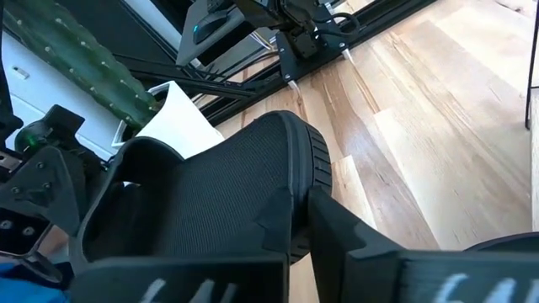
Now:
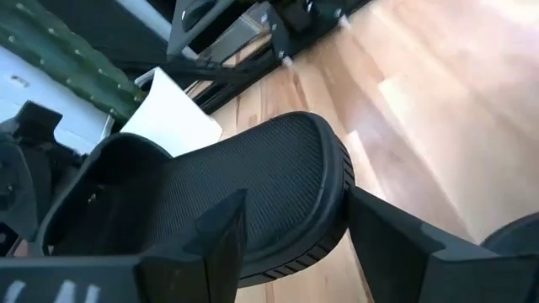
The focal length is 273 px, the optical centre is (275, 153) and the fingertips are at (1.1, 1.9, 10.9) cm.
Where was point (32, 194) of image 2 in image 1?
[72, 193]
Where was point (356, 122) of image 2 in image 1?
[352, 147]
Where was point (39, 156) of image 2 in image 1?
[74, 159]
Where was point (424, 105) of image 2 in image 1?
[412, 138]
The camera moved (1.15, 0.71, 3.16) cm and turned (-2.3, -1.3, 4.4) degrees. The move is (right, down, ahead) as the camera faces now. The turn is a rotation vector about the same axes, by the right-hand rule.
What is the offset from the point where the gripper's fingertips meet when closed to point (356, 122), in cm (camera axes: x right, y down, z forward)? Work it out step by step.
Same point in image 1: (352, 147)
Lens distortion: small
Without the rotation = (352, 147) rotated by (2.3, 1.3, -4.4) degrees = (358, 130)
Parallax in y = 130 − 122 = 8 px, too small to triangulate
Depth ≈ 31.7 cm
Right of the camera = (x − centre x) × depth / focal length = (356 − 275) × 31.7 / 273 = 9.4 cm
Down from the camera = (y − centre y) × depth / focal length = (122 − 153) × 31.7 / 273 = -3.6 cm
Offset = (right, down, depth) − fingertips = (9.4, -3.6, 31.7) − (1.1, 1.9, 10.9) = (8.3, -5.5, 20.8) cm
Would closing now pinch that exact spot? no
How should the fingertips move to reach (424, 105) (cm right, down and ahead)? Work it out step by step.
Same point in image 1: (412, 138)
Lens distortion: small
Without the rotation = (412, 138) rotated by (2.3, 1.3, -4.4) degrees = (418, 116)
Parallax in y = 116 − 105 = 11 px
Pixels from centre = 116 − 153 = -37 px
Depth = (focal length × move down − pixels from centre × move ahead) / parallax = (273 × 0.71 − (-37) × 3.16) / 11 = (193.83 − (-116.92)) / 11 = 310.75 / 11 = 28.2 cm
Right of the camera ≈ 15.5 cm
Down from the camera ≈ -5.0 cm
Offset = (right, down, depth) − fingertips = (15.5, -5.0, 28.2) − (1.1, 1.9, 10.9) = (14.4, -6.9, 17.3) cm
Would closing now pinch that exact spot? no
